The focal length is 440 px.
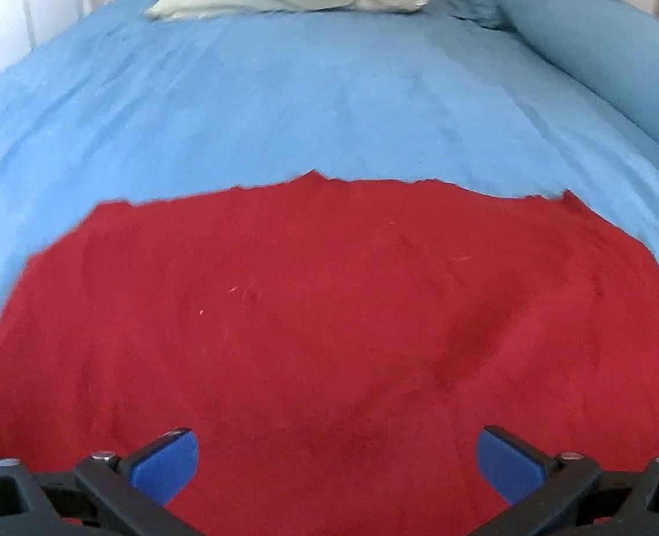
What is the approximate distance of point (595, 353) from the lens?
0.205 m

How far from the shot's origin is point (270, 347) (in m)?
0.198

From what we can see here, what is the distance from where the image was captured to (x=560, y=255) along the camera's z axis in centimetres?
26.7

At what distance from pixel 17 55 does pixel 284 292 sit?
3.970 feet

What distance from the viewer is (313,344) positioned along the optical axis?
0.200 m

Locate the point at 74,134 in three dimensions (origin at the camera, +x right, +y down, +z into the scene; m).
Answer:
(-0.268, -0.151, 0.386)

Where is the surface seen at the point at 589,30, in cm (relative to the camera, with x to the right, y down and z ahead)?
(45.4, -44.5, 58.3)

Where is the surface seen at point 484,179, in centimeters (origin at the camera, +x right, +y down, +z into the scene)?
(12.8, -7.6, 33.9)

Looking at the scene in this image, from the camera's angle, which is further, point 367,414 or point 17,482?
point 367,414

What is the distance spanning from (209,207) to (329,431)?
0.175 m

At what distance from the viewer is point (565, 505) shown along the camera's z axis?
0.214ft

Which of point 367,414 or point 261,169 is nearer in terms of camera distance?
point 367,414

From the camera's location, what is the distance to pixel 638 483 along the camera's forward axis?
0.066 meters

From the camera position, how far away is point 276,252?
24.8cm

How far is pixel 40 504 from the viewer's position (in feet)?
0.201

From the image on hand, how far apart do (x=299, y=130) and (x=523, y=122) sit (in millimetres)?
264

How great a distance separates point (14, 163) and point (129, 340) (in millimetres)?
308

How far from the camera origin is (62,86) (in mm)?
501

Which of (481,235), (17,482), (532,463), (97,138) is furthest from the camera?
(97,138)

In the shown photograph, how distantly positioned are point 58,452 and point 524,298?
0.256 m

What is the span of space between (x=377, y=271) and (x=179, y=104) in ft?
1.068

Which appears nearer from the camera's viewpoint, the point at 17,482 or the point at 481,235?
the point at 17,482

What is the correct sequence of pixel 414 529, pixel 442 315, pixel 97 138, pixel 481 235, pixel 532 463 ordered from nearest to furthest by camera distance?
pixel 532 463 → pixel 414 529 → pixel 442 315 → pixel 481 235 → pixel 97 138
